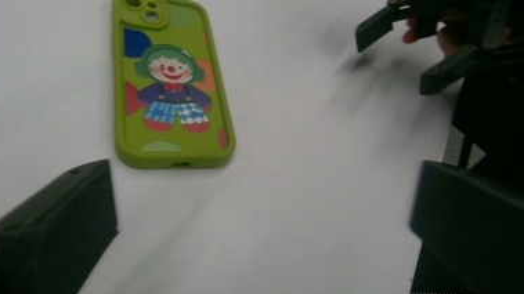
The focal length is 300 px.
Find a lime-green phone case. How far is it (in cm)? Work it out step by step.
Location: (174, 134)
Endpoints: (115, 84), (222, 82)
Apparent span = √((222 - 115)² + (84 - 82)²) = 107 px
Actual span ≈ 7.3 cm
Distance from the camera = focal length × actual span / apparent span = 300 × 7.3 / 107 = 20.5 cm
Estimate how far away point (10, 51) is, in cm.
19.0
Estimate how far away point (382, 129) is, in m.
0.278
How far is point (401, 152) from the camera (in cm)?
27.1
